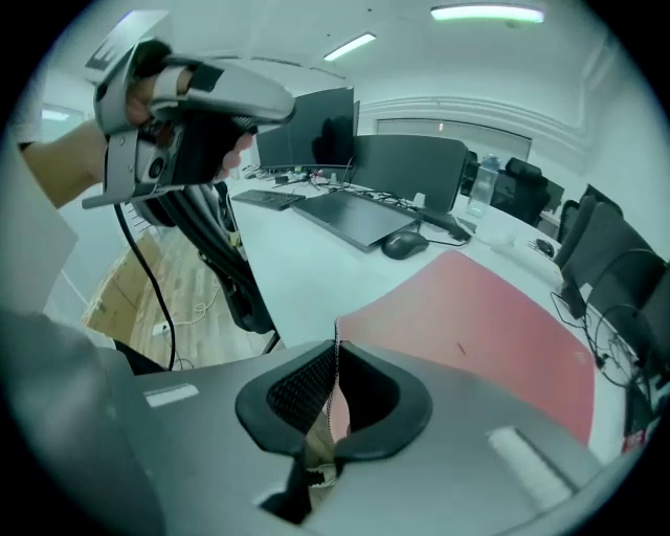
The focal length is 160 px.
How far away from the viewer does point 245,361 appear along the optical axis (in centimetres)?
6.3

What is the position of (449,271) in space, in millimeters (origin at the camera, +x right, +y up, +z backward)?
(216, -16, -264)

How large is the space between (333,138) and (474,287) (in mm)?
753

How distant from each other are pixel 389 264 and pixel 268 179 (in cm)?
124.5

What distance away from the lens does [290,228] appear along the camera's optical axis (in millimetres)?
407

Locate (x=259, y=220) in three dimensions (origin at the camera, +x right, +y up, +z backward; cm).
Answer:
(-25.1, 13.8, -46.5)

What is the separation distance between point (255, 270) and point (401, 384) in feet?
0.97

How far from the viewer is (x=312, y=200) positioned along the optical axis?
0.52 meters

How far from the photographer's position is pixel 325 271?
276 mm

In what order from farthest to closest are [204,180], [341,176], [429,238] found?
[341,176]
[429,238]
[204,180]

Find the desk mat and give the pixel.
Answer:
(492, 325)

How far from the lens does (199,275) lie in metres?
1.37

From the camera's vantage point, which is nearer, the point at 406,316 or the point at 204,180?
the point at 204,180

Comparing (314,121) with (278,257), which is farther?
(314,121)

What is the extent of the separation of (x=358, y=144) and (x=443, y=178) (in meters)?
0.41

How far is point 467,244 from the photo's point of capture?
34.7cm

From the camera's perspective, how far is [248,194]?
69.0 centimetres

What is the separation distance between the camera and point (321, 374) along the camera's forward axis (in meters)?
0.08
